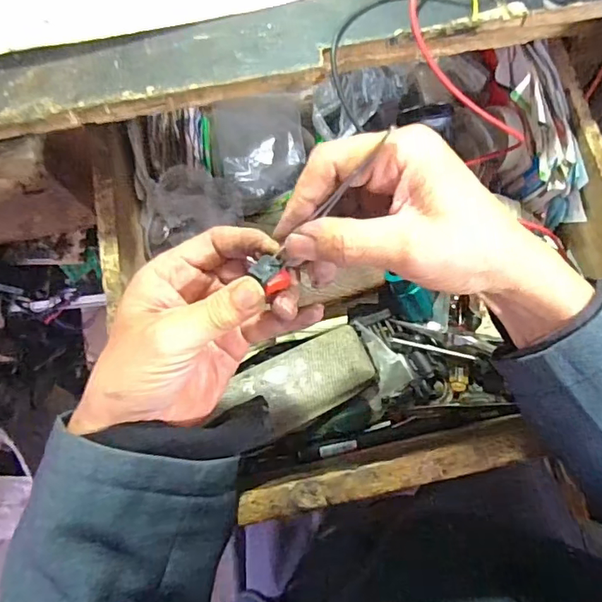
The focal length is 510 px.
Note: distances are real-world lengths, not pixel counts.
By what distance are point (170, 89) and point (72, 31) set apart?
8.3 centimetres

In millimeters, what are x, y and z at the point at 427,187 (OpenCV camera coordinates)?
(61, -55, 234)

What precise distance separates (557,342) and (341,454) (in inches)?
8.63

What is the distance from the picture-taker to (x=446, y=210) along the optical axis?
0.769ft

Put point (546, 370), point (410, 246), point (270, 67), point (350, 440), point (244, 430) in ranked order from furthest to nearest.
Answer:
point (350, 440) → point (244, 430) → point (270, 67) → point (546, 370) → point (410, 246)

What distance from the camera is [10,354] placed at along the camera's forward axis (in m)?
0.988

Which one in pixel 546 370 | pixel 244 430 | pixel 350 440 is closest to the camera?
pixel 546 370

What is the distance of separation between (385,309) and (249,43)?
246 mm

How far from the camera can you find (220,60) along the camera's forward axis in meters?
0.311

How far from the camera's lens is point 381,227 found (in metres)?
0.242

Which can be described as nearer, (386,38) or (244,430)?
(386,38)

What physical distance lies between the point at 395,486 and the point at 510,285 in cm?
15.7

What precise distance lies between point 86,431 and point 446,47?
358mm

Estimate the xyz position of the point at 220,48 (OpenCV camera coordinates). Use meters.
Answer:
(-0.052, -0.164, 0.314)

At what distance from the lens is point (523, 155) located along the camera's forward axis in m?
0.414

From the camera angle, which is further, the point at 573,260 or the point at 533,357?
the point at 573,260

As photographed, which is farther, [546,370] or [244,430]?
[244,430]

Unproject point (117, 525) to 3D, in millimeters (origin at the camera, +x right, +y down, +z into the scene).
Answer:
(-96, 116, 295)

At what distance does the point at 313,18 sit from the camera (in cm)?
31.2

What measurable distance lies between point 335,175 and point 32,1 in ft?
0.830

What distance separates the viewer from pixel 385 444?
43.6 centimetres

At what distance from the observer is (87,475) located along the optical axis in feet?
0.937

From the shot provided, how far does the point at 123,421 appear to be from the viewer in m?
0.287
